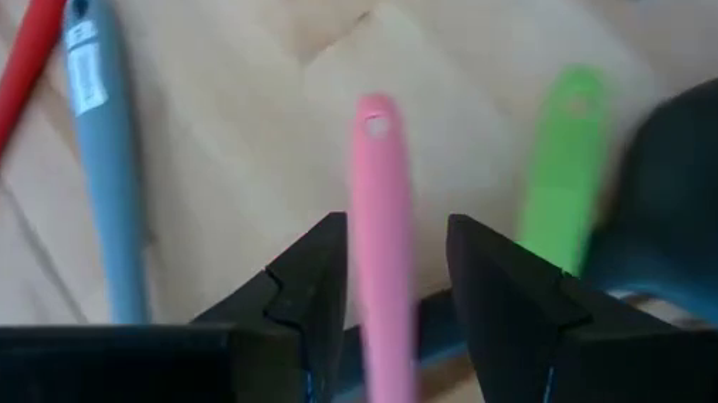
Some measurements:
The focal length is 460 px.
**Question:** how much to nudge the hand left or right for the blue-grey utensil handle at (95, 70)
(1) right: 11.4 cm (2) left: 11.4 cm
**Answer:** 2

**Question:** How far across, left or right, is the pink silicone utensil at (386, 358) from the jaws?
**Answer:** Left: 0.2 cm.

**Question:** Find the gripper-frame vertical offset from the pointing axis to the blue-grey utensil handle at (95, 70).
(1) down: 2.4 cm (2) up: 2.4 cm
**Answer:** 2

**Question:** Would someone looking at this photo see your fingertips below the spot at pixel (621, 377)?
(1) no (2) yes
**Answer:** 1

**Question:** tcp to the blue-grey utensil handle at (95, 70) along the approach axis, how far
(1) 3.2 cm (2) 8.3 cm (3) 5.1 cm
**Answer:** 2

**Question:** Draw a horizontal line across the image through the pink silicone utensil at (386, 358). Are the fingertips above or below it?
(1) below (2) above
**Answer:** 2

